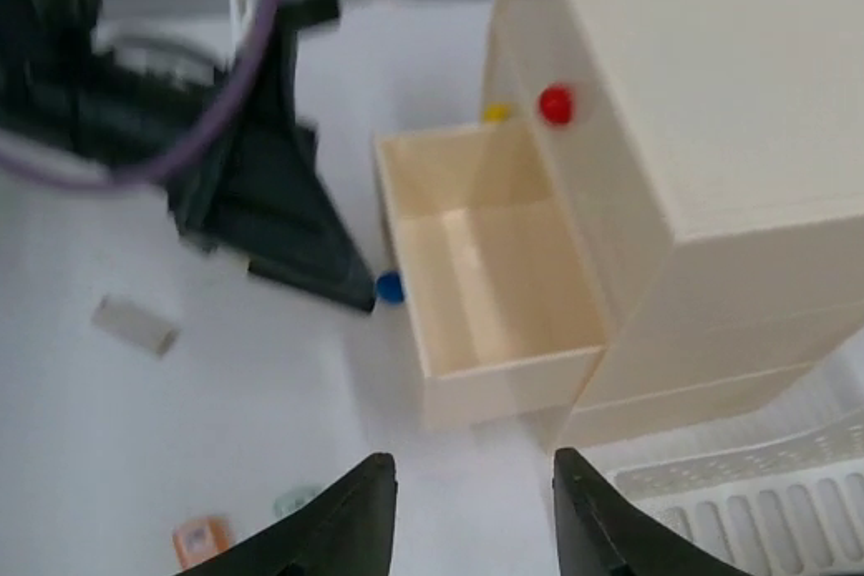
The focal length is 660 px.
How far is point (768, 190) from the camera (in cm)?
24.6
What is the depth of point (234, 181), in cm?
29.2
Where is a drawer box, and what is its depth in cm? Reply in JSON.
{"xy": [506, 322], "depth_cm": 38.7}
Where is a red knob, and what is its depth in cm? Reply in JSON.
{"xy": [558, 98], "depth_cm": 30.2}
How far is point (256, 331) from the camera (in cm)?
46.0
